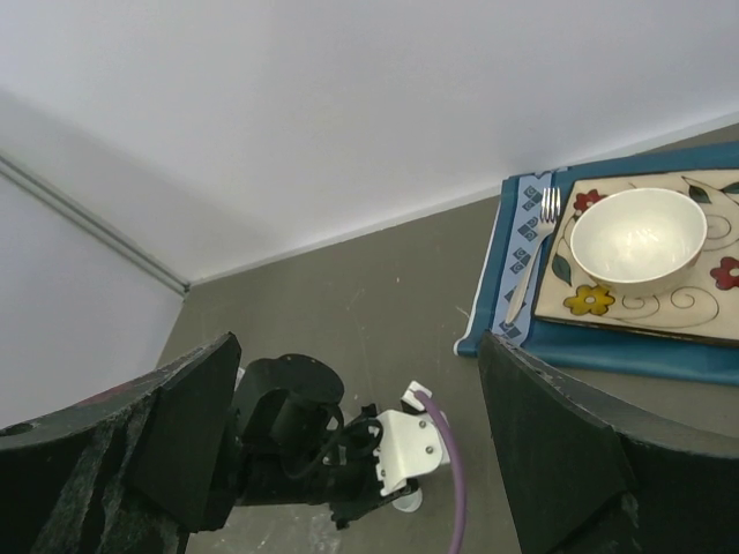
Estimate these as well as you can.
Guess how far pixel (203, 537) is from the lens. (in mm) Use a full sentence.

The camera is separated from pixel (203, 537) by 603 millimeters.

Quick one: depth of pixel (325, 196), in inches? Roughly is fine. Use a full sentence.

Measured from the camera, pixel (325, 196) is 31 inches away.

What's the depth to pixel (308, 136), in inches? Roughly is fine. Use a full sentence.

Pixel (308, 136) is at a depth of 27 inches.

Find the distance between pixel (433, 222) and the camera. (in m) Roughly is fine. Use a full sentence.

The distance from the camera to pixel (433, 222) is 0.72 meters.

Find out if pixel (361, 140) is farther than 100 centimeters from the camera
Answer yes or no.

No.

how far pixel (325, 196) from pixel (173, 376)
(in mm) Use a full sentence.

distance from pixel (325, 196) to pixel (173, 376) is roughly 708 millimeters

